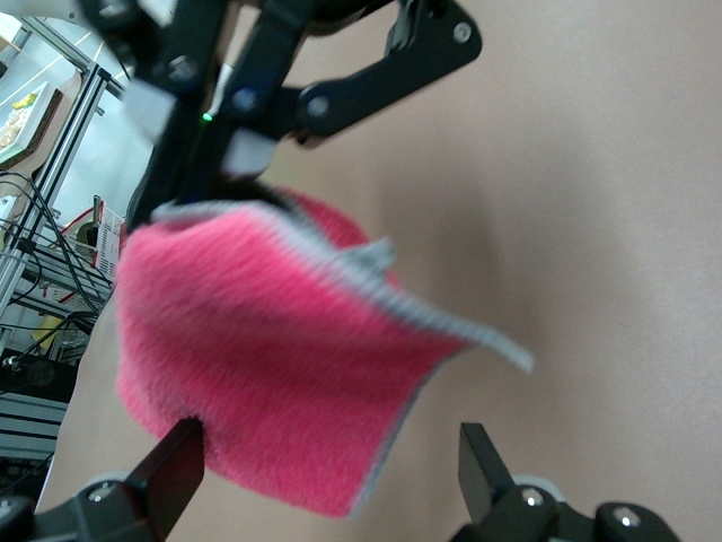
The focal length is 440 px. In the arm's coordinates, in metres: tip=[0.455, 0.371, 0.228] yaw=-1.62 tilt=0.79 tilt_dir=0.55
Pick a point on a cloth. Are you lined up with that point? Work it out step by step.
Cloth: pixel (261, 361)
Spot straight below the gripper: (334, 431)
Gap right in the picture ~ -0.001 m
Gap up in the picture ~ 0.016 m
Picture right, in the arm's axes = (cos(yaw), sin(yaw)) = (cos(-1.62), sin(-1.62)) = (-0.049, -0.999)
Picture up, in the arm's axes = (-sin(yaw), cos(yaw)) = (0.999, -0.049)
Move = gap right * picture right + gap up * picture up = -0.001 * (-0.049, -0.999) + 0.016 * (0.999, -0.049) = (0.016, 0.000) m
Goal = tip + move = (0.455, 0.371) + (0.016, 0.000) = (0.471, 0.371) m
Distance to move = sqrt(0.016**2 + 0.000**2) = 0.016 m
Lined up (within 0.02 m)? 0.016 < 0.02, so yes
